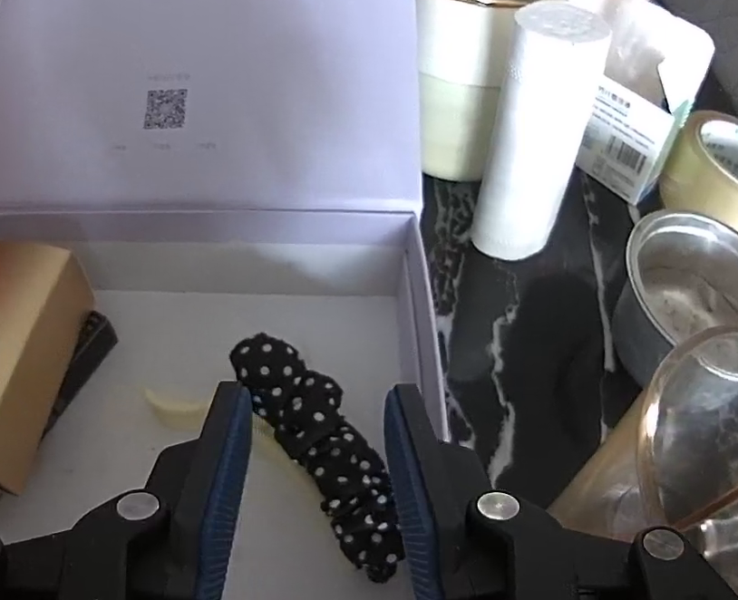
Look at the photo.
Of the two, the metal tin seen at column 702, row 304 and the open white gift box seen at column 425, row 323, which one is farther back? the metal tin
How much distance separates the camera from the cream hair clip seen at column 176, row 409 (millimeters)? 216 mm
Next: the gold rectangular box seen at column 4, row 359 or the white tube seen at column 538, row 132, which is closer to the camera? the gold rectangular box
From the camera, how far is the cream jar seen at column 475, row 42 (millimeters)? 248 mm
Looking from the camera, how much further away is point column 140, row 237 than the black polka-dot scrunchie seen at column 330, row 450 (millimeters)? 55 mm
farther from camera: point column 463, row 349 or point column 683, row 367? point column 463, row 349
